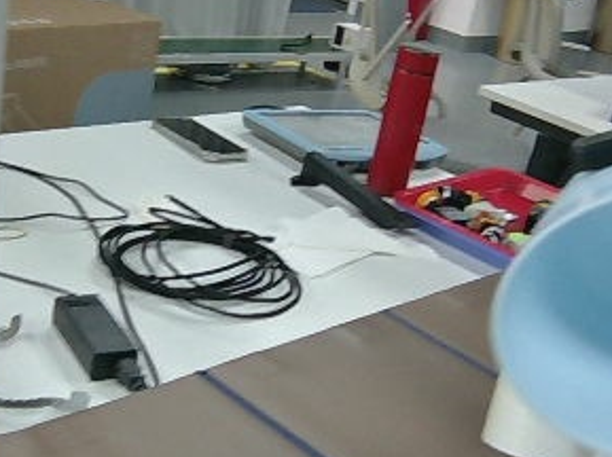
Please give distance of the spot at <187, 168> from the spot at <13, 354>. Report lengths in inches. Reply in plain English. distance from the spot at <187, 168> to the spot at <13, 354> is roughly 22.4 inches
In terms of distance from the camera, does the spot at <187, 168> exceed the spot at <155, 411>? Yes
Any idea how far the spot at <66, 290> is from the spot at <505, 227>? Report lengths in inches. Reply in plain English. Measured point to point, the spot at <66, 290> and the spot at <505, 227> are 25.1 inches apart.
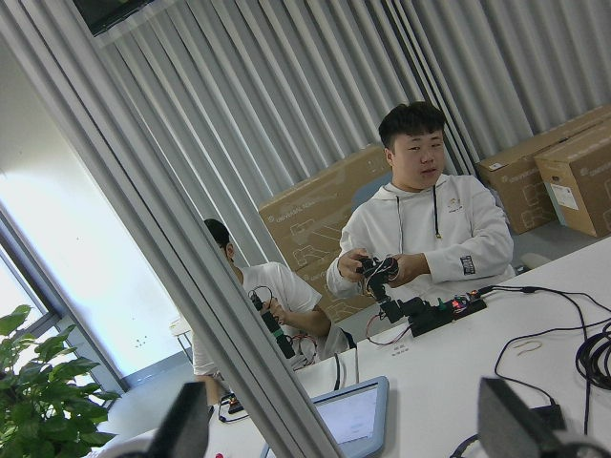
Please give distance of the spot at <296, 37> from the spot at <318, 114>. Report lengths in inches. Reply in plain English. distance from the spot at <296, 37> to the spot at <318, 114> is roughly 21.5 inches
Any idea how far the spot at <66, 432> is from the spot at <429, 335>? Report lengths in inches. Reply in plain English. Measured point to point, the spot at <66, 432> and the spot at <429, 335> are 93.7 inches apart.
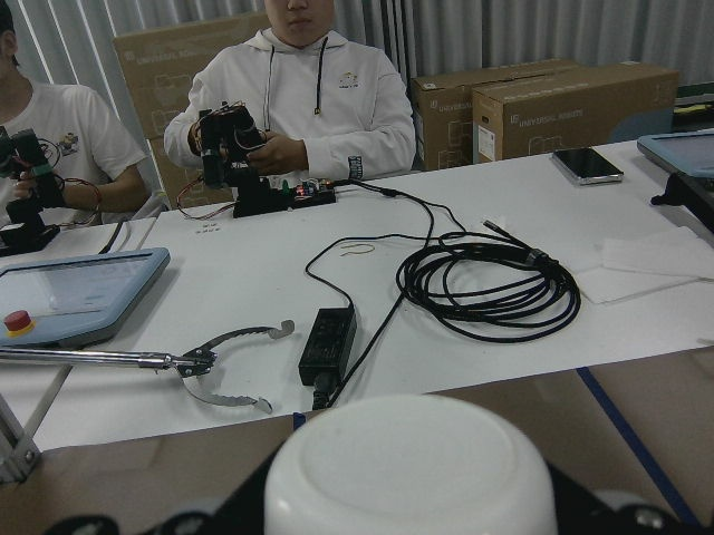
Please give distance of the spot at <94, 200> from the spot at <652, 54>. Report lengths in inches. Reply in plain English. distance from the spot at <94, 200> to the spot at <652, 54> is roughly 133.0 inches
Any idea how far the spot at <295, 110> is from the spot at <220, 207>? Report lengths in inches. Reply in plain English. Measured point to point, the spot at <295, 110> and the spot at <220, 207> are 14.3 inches apart.
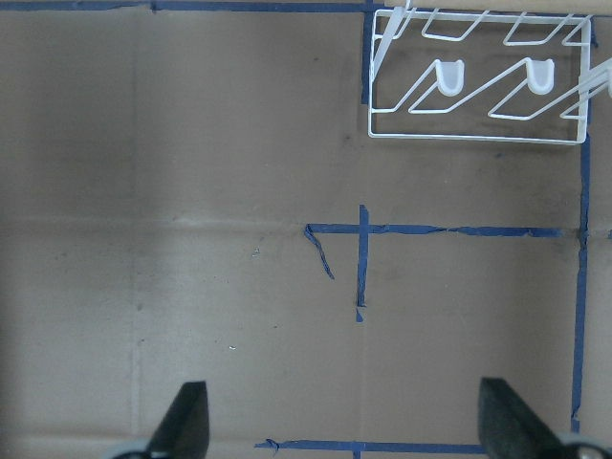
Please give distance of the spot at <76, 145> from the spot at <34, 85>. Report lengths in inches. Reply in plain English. distance from the spot at <76, 145> to the spot at <34, 85> is roughly 3.2 inches
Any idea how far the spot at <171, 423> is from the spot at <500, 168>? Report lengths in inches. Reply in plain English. Measured point to point, the spot at <171, 423> and the spot at <500, 168> are 17.8 inches apart.
